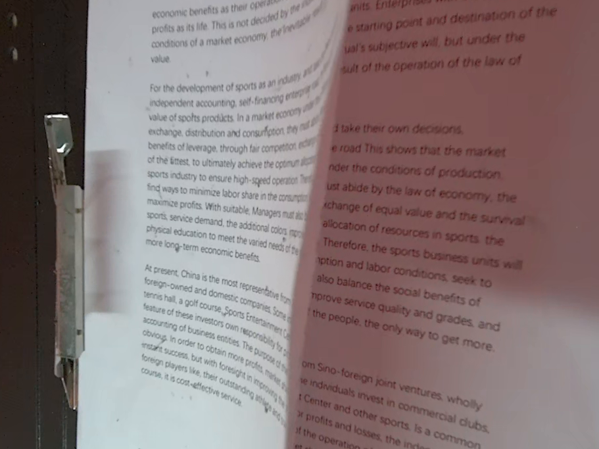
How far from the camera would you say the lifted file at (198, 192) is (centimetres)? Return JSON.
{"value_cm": 18}
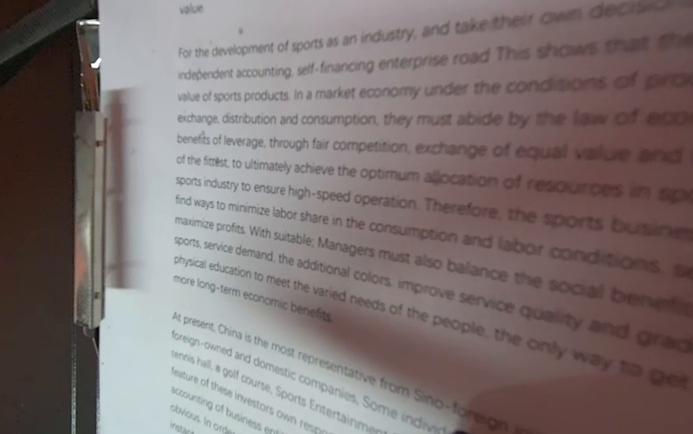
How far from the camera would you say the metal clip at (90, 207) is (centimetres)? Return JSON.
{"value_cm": 13}
